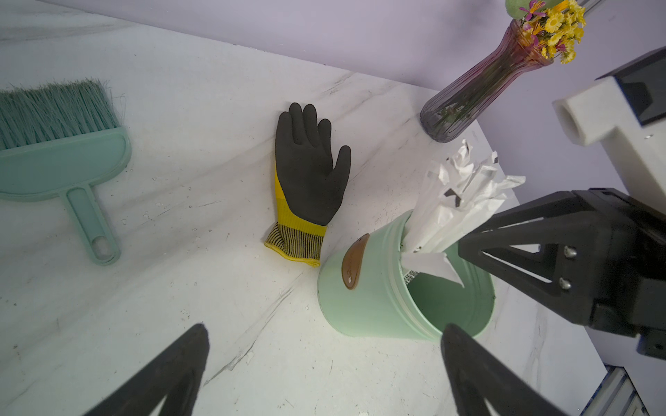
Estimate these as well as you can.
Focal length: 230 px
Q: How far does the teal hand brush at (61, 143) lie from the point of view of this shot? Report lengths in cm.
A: That's 23.2 centimetres.
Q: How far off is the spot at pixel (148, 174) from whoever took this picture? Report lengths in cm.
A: I'd estimate 26.6 centimetres.
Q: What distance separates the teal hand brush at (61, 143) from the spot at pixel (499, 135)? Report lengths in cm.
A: Estimated: 90.5 centimetres.
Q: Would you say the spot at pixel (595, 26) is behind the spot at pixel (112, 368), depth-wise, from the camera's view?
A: Yes
